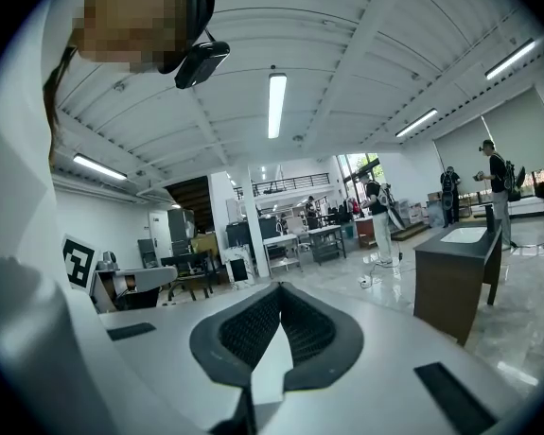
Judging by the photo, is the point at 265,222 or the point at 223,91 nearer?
the point at 223,91

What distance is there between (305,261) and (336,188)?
332.6cm

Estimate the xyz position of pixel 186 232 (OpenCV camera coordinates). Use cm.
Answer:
(-218.3, 38.5, 337.1)

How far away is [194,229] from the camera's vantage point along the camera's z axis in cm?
381.1

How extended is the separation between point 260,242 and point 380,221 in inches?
95.96

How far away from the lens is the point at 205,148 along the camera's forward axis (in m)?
2.736

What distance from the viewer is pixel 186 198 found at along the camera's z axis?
3988 millimetres

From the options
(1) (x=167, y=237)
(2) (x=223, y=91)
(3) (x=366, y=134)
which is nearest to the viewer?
(2) (x=223, y=91)

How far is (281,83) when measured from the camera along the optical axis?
3.927 ft

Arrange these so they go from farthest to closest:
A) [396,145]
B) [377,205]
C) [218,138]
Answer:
[396,145] > [218,138] > [377,205]

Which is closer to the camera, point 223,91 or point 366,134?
point 223,91

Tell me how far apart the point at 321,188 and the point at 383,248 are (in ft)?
11.593

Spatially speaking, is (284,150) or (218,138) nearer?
(218,138)

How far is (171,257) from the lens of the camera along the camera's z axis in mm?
2539

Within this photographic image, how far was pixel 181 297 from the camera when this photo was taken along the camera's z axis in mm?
2533

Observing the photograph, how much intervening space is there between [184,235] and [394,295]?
4.240 meters

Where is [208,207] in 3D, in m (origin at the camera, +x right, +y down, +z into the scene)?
(-1.941, -0.294, 4.166)

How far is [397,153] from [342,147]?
8.129 ft

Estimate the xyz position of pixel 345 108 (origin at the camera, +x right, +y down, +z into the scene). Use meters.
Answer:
(1.361, -2.054, 2.048)

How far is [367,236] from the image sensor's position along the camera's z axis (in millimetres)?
3263

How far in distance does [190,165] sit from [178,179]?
0.468m

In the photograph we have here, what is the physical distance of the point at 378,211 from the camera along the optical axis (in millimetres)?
2027

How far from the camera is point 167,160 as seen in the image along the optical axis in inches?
106.81
